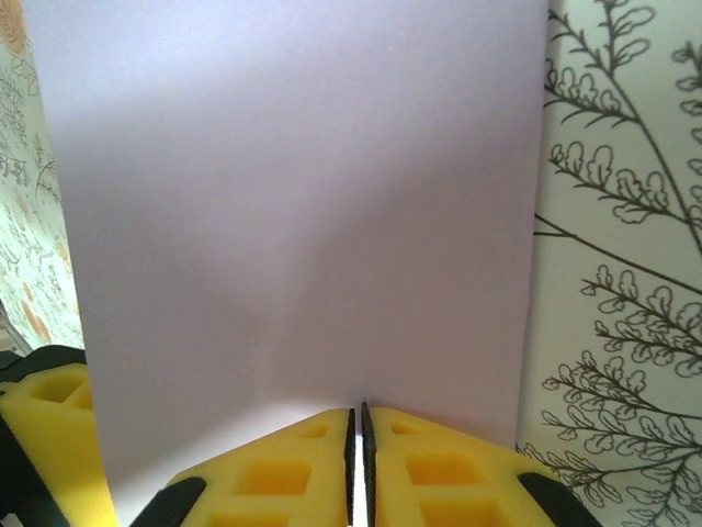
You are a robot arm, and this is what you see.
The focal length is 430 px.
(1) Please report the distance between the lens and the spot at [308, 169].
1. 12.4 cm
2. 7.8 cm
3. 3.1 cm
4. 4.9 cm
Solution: 2.
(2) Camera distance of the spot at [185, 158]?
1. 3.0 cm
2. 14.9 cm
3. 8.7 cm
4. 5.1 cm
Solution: 3.
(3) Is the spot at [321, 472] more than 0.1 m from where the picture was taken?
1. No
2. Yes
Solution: 1.
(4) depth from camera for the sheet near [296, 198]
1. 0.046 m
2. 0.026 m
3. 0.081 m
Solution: 3.
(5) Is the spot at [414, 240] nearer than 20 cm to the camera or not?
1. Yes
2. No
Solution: 1.
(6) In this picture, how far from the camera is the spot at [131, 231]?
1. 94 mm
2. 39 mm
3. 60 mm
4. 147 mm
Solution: 1.
